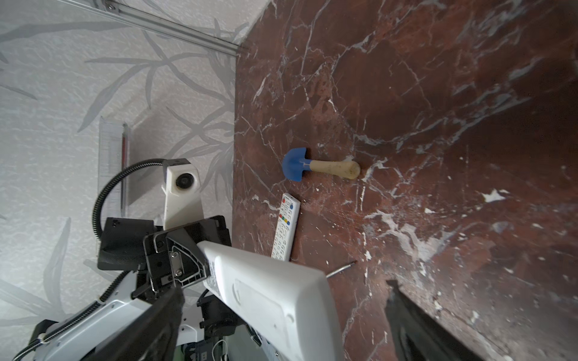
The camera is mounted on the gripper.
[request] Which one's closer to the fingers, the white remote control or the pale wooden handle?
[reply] The pale wooden handle
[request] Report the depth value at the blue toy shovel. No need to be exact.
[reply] ~39 centimetres
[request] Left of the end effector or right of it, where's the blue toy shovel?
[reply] Right
